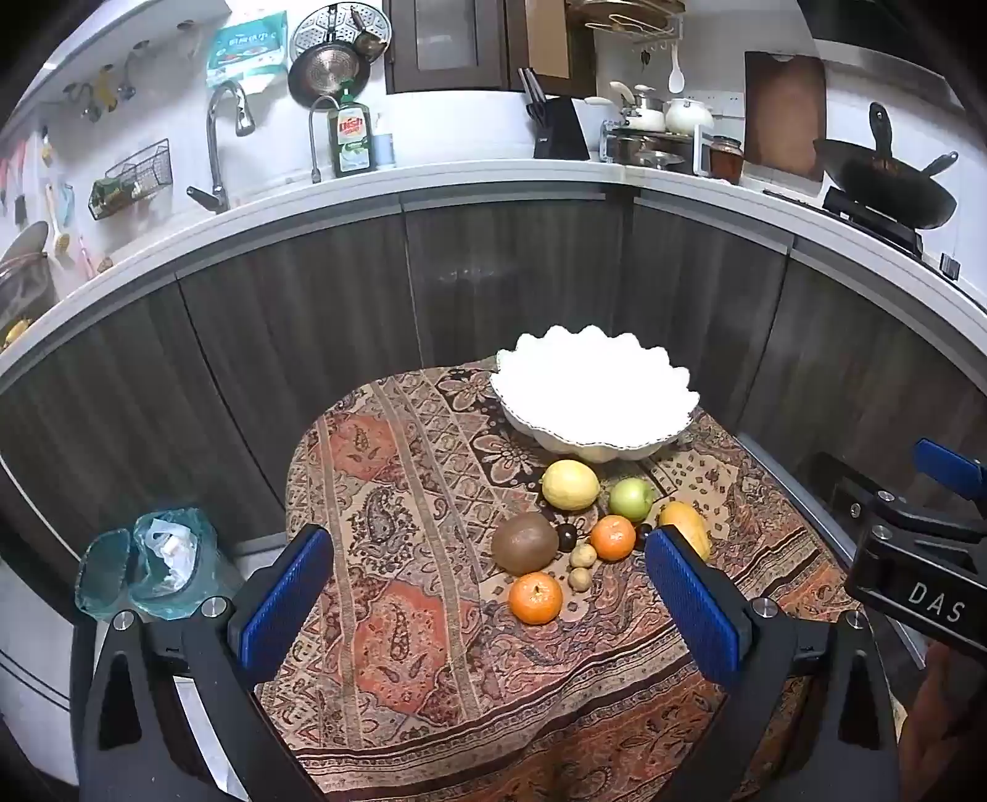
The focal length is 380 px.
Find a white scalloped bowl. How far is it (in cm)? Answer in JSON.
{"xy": [596, 395], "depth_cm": 56.2}
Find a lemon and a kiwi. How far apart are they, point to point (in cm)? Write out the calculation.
Lemon: at (571, 485), depth ≈ 38.7 cm
Kiwi: at (525, 541), depth ≈ 33.7 cm
Gap across the image ≈ 6.9 cm
Depth gap = 38.7 - 33.7 = 5.0 cm
Distance = √(gap across the image² + depth gap²) = √(6.9² + 5.0²) = 8.5 cm
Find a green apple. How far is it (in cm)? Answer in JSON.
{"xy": [631, 498], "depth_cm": 37.4}
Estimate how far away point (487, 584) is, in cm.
34.4
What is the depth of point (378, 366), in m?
0.691
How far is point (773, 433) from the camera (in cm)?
49.1
